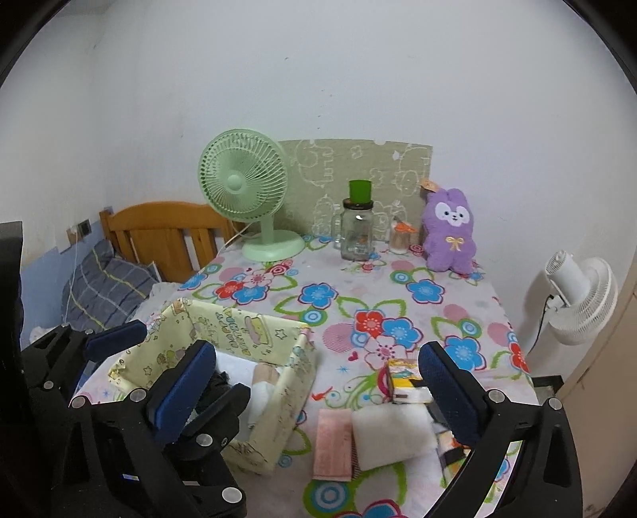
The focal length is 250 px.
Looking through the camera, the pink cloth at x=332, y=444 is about 21.9 cm away.
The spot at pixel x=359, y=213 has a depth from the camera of 53.1 cm.
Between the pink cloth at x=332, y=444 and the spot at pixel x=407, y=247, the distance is 51.5 cm.
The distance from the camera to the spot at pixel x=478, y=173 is 51.7 cm.
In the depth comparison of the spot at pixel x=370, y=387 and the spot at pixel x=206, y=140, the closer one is the spot at pixel x=370, y=387.
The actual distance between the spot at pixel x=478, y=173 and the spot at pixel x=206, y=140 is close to 82.6 cm.
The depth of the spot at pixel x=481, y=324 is 37.0 cm.
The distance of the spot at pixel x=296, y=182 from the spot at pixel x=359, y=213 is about 24.6 cm.
